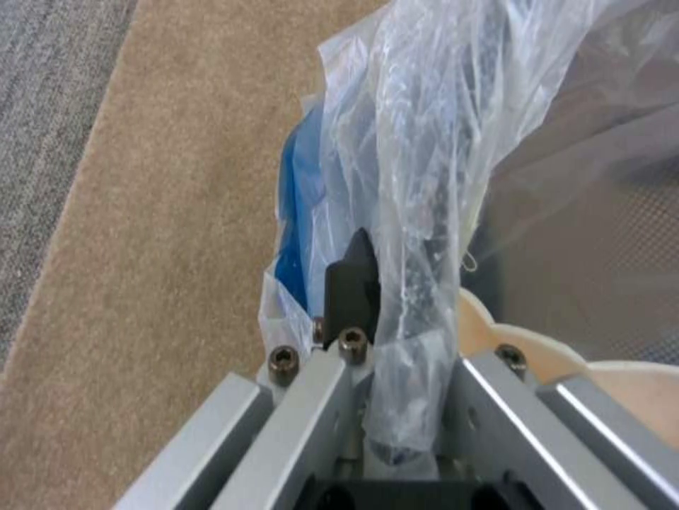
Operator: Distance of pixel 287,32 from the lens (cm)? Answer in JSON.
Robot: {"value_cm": 46.6}
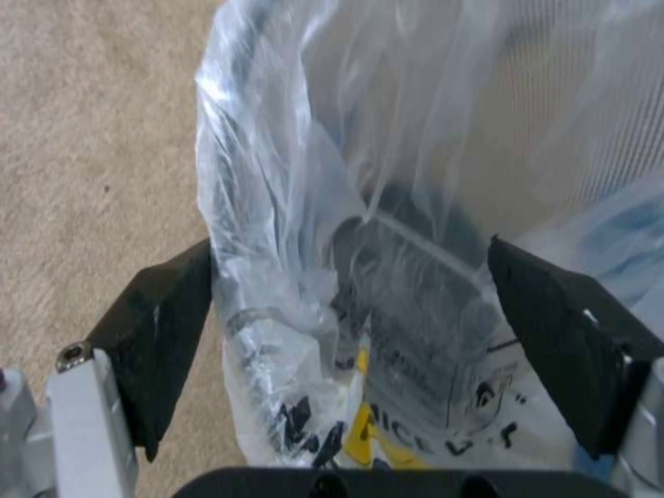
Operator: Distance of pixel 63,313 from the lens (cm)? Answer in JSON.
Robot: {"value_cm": 36.3}
